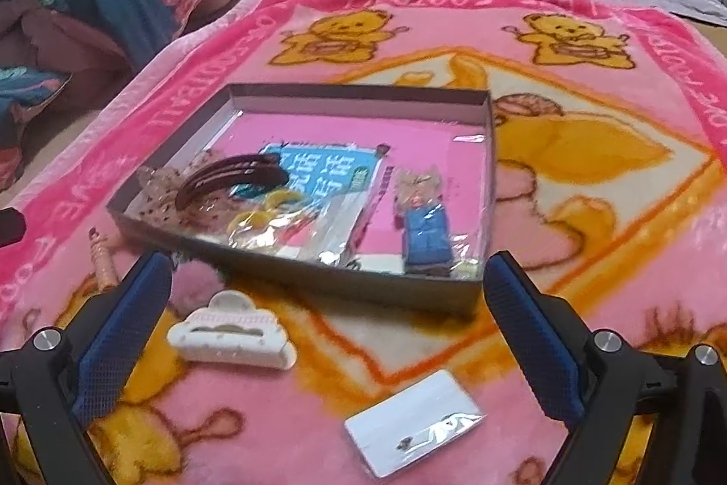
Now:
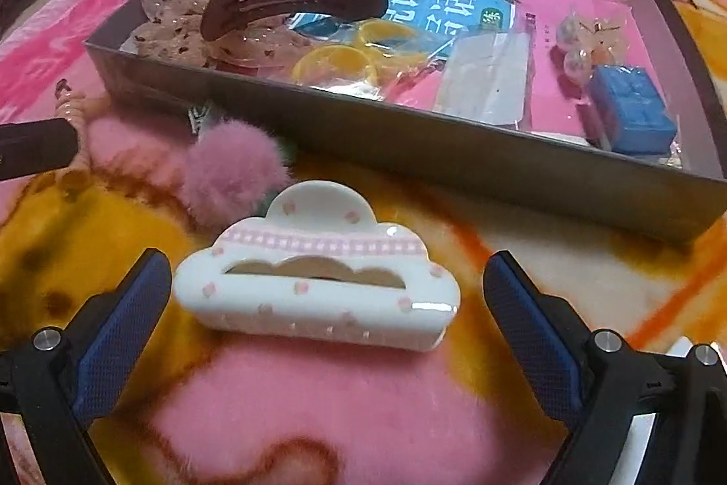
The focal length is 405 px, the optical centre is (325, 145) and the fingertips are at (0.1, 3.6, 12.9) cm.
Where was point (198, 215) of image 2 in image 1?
[178, 308]
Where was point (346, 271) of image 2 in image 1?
[241, 329]
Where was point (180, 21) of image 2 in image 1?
[163, 197]
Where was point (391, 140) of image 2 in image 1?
[271, 269]
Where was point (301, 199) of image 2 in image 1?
[222, 299]
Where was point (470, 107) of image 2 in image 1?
[321, 248]
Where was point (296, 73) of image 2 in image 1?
[229, 230]
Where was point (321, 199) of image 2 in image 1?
[230, 299]
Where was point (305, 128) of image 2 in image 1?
[233, 263]
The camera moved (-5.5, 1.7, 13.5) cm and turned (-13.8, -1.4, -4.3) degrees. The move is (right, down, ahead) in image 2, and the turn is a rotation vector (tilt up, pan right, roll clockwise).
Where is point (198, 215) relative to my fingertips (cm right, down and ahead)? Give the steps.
Same point in image 1: (178, 308)
Lens distortion: too large to triangulate
Depth by eye ≈ 13.2 cm
Right of the camera ≈ -4.3 cm
Down from the camera ≈ 2.4 cm
From the fingertips = (right, down, depth) - fingertips = (-4.3, 2.4, 13.2) - (0.1, 3.6, 12.9) = (-4.4, -1.2, 0.3) cm
Between the fingers? maybe
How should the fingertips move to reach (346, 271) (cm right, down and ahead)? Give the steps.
Same point in image 1: (241, 329)
Lens distortion: too large to triangulate
Depth by eye ≈ 10.2 cm
Right of the camera = (x - centre x) · depth / focal length = (346 - 325) · 10.2 / 405 = 0.5 cm
Down from the camera = (y - centre y) · depth / focal length = (271 - 145) · 10.2 / 405 = 3.2 cm
From the fingertips = (right, down, depth) - fingertips = (0.5, 3.2, 10.2) - (0.1, 3.6, 12.9) = (0.4, -0.4, -2.7) cm
Between the fingers? maybe
